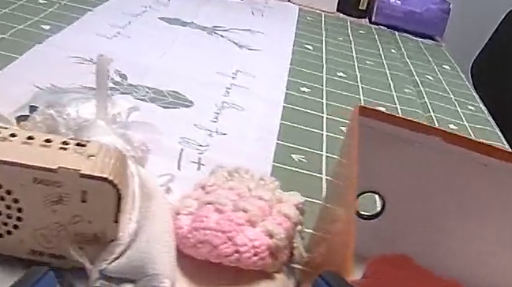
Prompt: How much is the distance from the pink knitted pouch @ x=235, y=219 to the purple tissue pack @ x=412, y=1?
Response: It comes to 87.8 centimeters.

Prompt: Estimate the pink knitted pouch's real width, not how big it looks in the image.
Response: 8.0 centimeters

